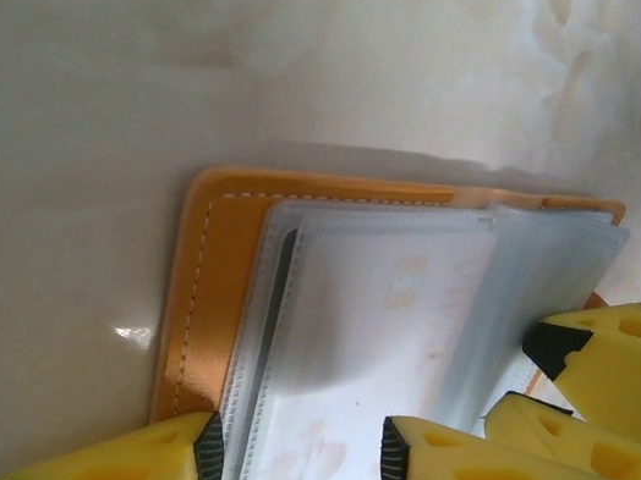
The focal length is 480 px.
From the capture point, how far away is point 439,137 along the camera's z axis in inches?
4.09

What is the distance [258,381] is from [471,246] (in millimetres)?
62

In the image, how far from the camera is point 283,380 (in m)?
0.096

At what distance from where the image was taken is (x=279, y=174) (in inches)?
3.12

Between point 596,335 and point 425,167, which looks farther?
point 596,335

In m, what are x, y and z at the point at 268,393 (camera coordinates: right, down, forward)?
(-0.010, 0.031, 0.095)

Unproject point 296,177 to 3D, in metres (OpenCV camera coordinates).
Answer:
(-0.004, -0.010, 0.081)

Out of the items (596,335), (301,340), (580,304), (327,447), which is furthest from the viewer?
(580,304)

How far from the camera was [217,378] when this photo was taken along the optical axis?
0.285 ft

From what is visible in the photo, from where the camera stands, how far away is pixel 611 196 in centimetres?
17.4

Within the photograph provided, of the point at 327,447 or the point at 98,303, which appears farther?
the point at 327,447

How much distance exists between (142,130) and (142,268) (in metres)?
0.021

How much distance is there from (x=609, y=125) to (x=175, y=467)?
0.154 m

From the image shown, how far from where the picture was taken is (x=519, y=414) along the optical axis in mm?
123

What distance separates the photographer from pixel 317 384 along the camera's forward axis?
10.3 centimetres

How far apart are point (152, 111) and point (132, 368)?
1.67 inches

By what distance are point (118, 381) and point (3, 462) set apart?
0.067 ft

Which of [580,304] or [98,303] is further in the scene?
[580,304]

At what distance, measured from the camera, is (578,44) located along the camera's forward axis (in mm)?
122

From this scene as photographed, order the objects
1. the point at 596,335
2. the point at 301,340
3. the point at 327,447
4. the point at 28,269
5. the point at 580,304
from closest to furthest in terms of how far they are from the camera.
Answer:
the point at 28,269, the point at 301,340, the point at 327,447, the point at 596,335, the point at 580,304

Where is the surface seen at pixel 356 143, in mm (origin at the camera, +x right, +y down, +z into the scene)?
(7, -18, 90)

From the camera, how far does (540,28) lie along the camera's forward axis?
11.0cm

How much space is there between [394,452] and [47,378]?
0.190ft
